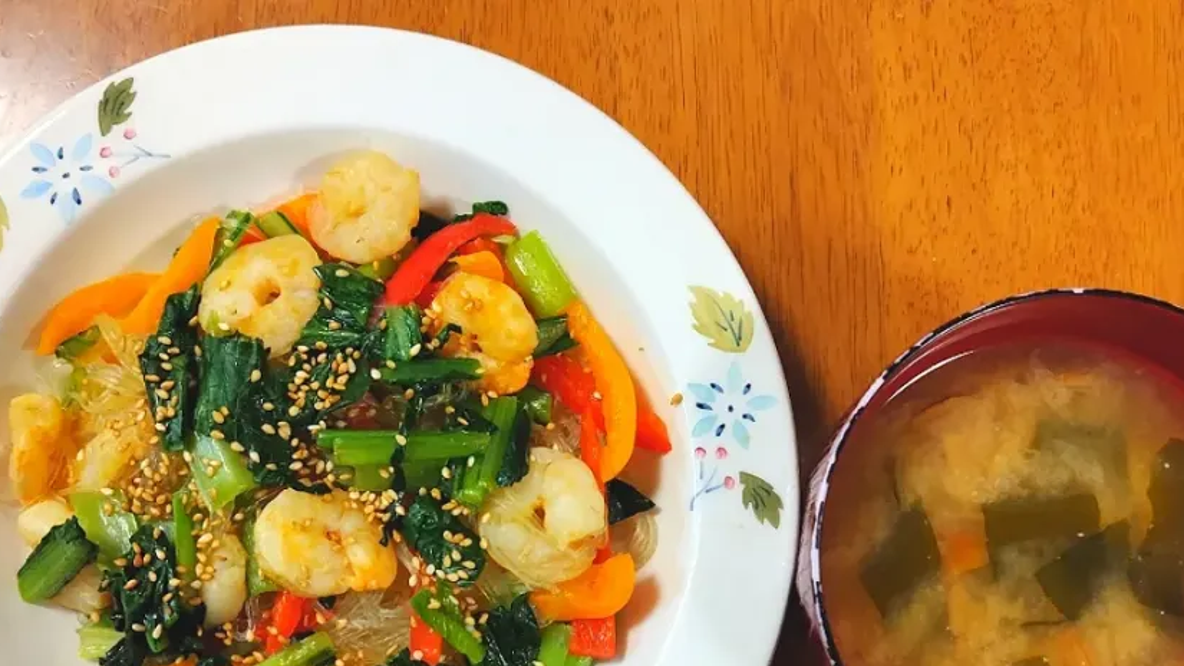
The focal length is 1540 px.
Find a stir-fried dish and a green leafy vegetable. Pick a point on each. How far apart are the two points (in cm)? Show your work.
Stir-fried dish: at (340, 485), depth: about 39.2 cm
Green leafy vegetable: at (172, 369), depth: about 39.1 cm
Offset across the image: about 5.2 cm
Depth offset = 39.2 - 39.1 = 0.1 cm
Total distance = sqrt(offset across the image^2 + depth offset^2) = sqrt(5.2^2 + 0.1^2) = 5.2 cm
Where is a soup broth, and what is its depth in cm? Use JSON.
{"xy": [1045, 570], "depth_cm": 33.8}
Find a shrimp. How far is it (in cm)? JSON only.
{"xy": [322, 546], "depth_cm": 37.5}
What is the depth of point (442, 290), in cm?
38.7
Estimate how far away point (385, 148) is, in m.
0.388
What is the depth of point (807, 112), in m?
0.413
